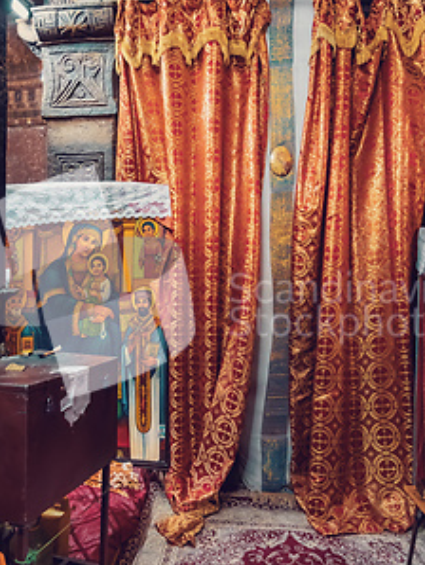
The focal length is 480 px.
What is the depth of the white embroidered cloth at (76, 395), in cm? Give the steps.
Edge pixels: (70, 364), (72, 425)
Real size ≈ 20.5 cm
Size in the image = √((72 − 70)² + (425 − 364)²) = 61 px
Distance = focal length × real size ÷ size in the image = 480 × 20.5 ÷ 61 = 161.3 cm
